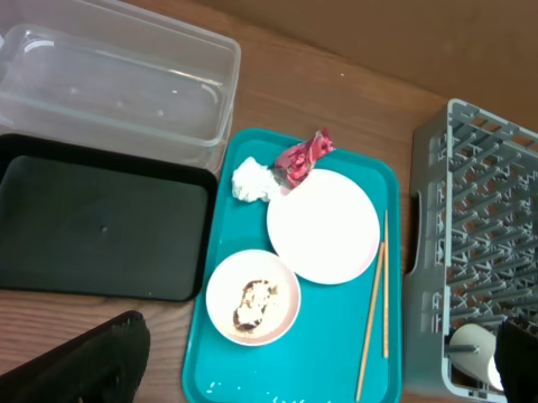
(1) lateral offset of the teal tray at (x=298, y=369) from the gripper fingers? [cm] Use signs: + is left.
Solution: 3.4
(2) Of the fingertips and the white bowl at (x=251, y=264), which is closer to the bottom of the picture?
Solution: the fingertips
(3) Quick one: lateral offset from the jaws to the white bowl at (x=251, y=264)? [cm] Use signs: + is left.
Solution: 9.8
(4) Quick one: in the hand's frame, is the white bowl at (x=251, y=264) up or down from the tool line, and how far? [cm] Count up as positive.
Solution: -21.9
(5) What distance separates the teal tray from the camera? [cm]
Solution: 49.3
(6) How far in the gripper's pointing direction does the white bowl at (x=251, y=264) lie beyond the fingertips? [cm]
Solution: 33.3
